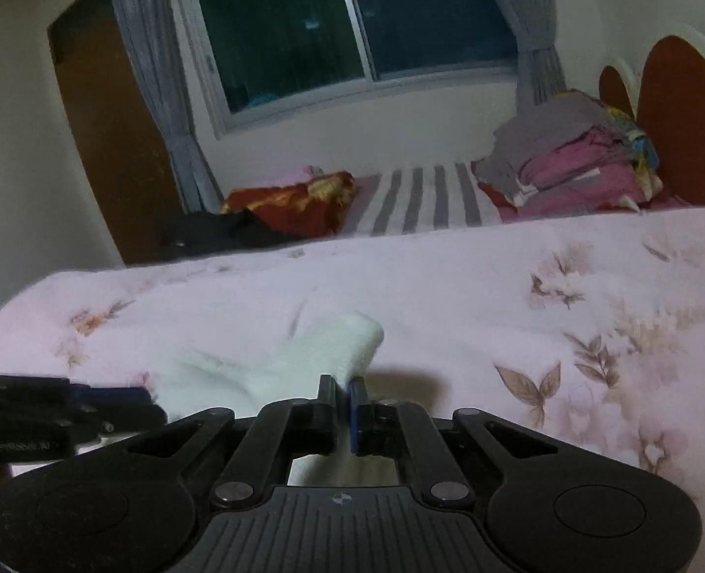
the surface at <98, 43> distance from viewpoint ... 59.8 inches
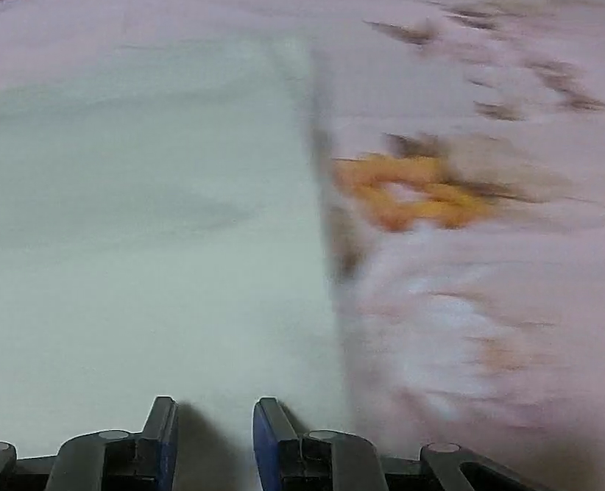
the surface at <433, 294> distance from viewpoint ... 7.7 inches
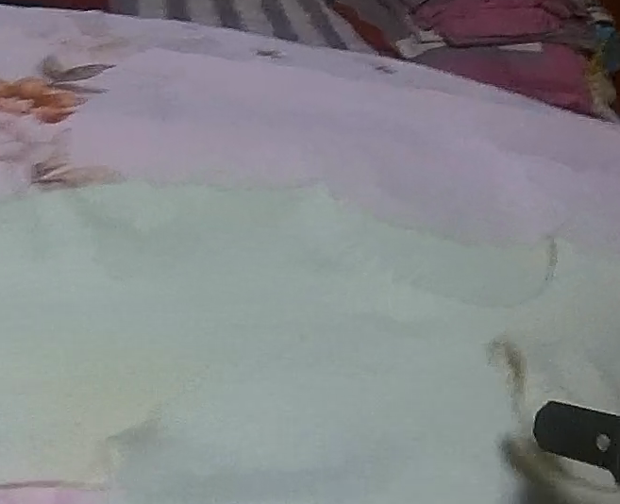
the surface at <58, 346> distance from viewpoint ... 9.5 inches
